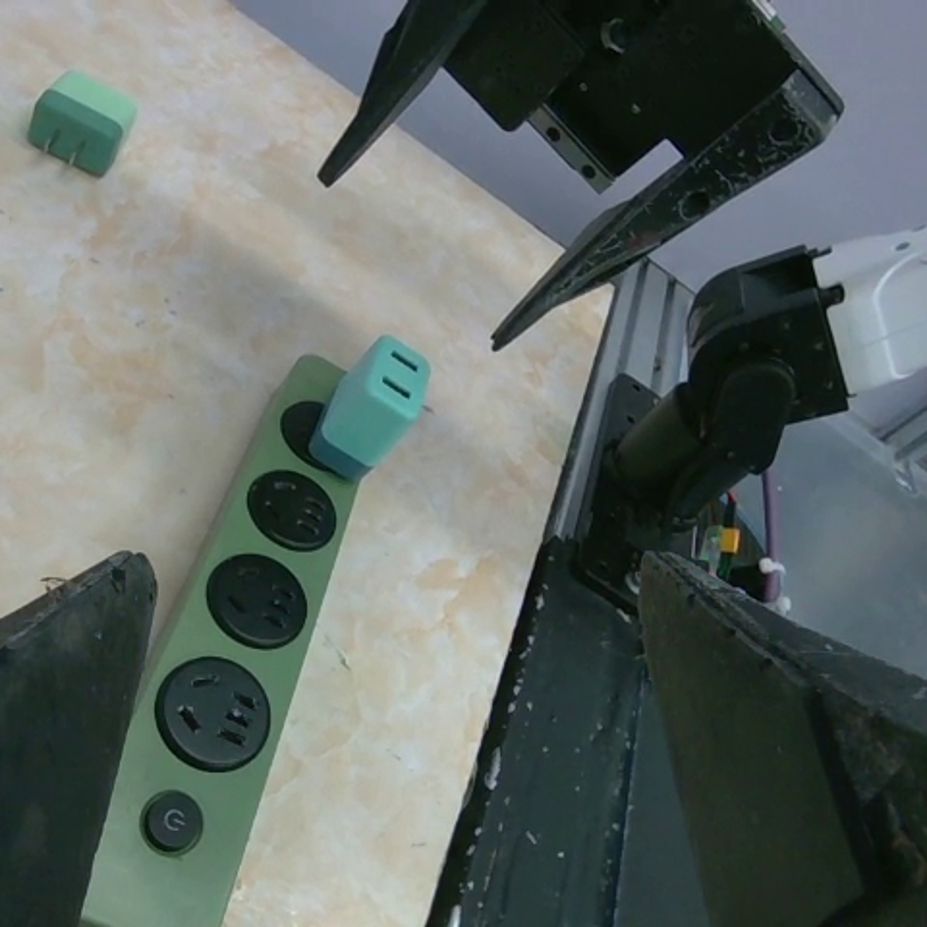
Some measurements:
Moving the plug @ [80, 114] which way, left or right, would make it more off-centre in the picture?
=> Left
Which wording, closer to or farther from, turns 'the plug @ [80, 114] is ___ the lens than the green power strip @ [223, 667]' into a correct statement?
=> Farther from
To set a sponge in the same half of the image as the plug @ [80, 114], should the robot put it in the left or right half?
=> Left
